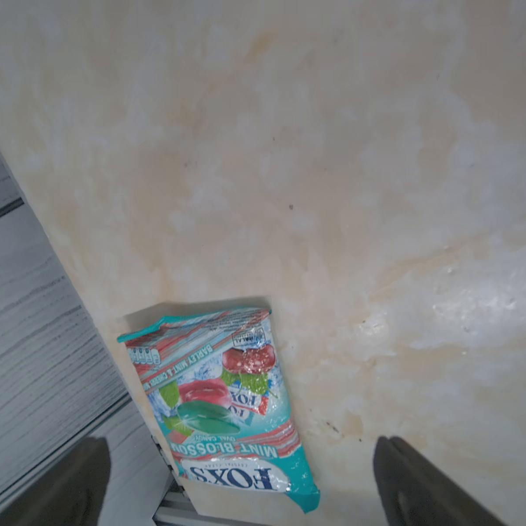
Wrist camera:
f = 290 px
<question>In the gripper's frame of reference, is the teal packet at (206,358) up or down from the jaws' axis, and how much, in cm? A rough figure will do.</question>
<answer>down: 5</answer>
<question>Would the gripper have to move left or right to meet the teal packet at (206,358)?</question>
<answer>left</answer>
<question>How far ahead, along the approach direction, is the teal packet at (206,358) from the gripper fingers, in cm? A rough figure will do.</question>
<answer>9</answer>
